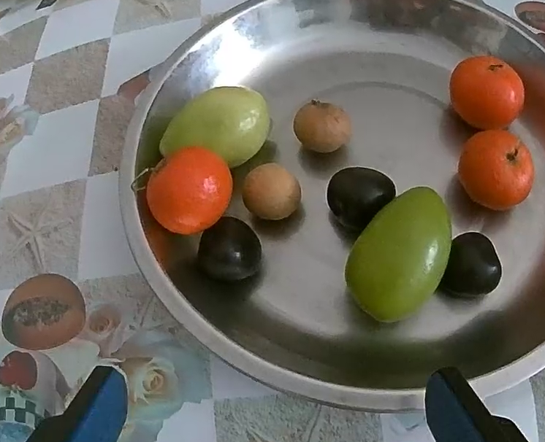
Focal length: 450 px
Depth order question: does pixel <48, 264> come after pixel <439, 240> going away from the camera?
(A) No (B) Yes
B
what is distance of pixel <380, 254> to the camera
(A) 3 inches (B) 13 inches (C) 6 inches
C
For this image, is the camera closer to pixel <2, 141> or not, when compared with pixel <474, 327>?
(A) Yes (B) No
B
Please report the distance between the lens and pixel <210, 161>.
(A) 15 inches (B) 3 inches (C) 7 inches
C
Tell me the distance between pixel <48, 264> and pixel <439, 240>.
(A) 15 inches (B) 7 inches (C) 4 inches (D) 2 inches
B
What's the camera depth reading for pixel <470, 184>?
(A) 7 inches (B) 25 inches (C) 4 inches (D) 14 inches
A
